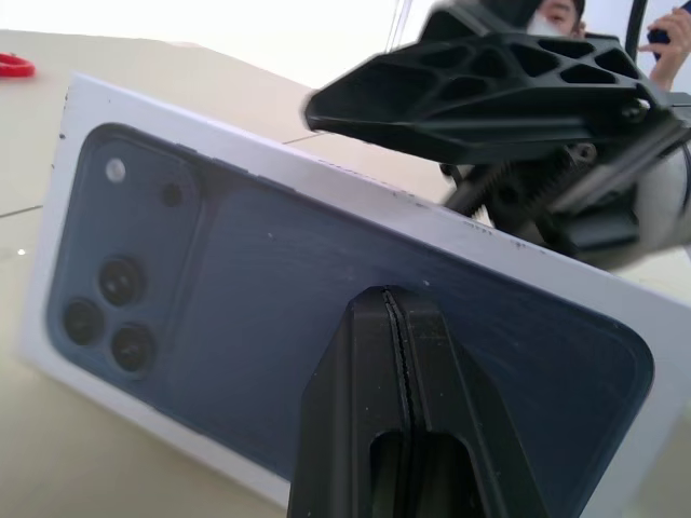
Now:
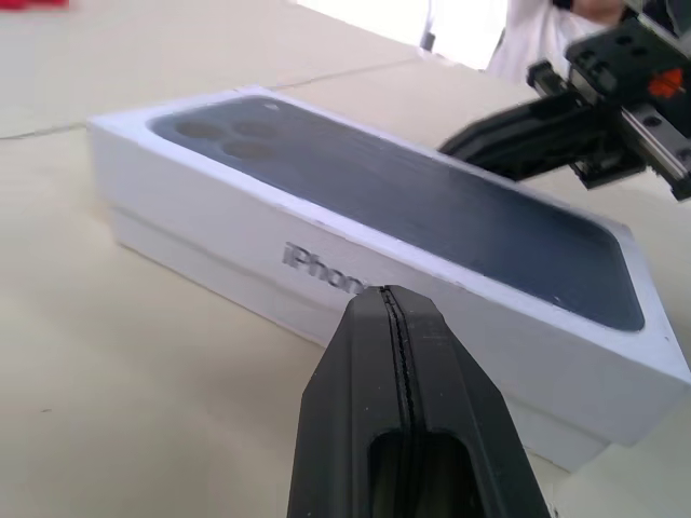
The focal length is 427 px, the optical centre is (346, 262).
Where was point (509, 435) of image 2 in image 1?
on the gripper
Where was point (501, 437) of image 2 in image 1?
on the gripper
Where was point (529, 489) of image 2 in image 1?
on the gripper
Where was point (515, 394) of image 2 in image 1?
hidden
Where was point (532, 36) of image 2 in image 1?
hidden
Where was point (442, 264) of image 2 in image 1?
hidden
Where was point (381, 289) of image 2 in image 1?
on the gripper
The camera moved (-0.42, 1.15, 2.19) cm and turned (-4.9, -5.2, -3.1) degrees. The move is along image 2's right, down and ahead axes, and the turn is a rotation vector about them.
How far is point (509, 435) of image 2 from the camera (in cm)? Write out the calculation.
Same point in image 1: it moves with the camera, so can't triangulate
Depth ≈ 6.1 cm
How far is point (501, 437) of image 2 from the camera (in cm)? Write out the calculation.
Same point in image 1: it moves with the camera, so can't triangulate
Depth ≈ 6.0 cm
